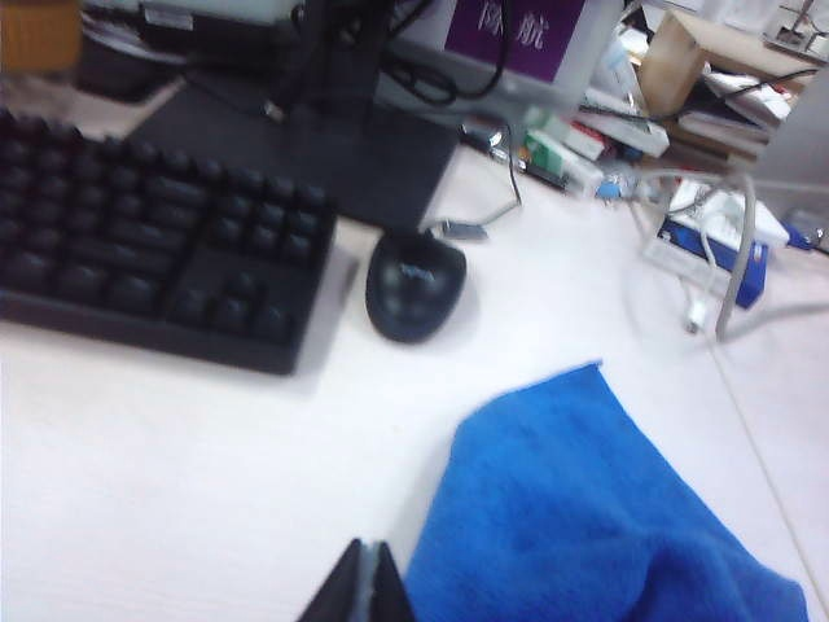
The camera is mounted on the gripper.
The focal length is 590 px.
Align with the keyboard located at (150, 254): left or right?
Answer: left
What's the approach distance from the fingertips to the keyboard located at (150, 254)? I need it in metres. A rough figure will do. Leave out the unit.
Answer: 0.21
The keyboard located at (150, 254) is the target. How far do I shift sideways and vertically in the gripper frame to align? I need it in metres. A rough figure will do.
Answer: 0.13 left, 0.04 down
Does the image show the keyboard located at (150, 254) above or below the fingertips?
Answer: above
